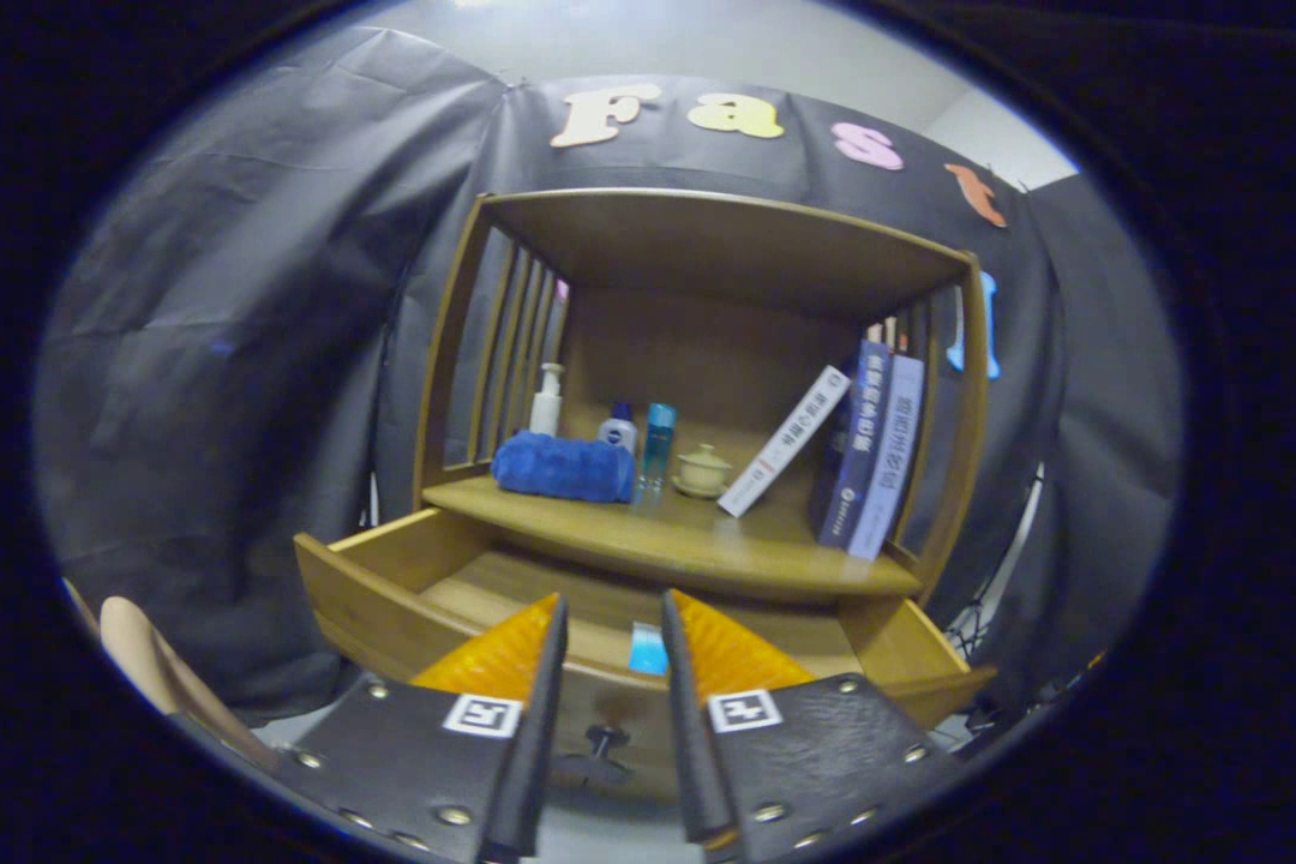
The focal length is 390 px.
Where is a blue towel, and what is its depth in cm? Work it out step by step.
Position in the image: (552, 466)
Edge pixels: (494, 458), (634, 476)
Size in pixels = sqrt((634 - 494)^2 + (476 - 458)^2) = 141 px
Physical size: about 16.7 cm
Distance = focal length * physical size / size in pixels = 390 * 16.7 / 141 = 46.2 cm
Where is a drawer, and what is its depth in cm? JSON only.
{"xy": [430, 553], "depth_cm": 38.3}
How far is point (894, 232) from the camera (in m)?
0.25
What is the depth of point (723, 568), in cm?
32.2
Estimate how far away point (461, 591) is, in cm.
39.5
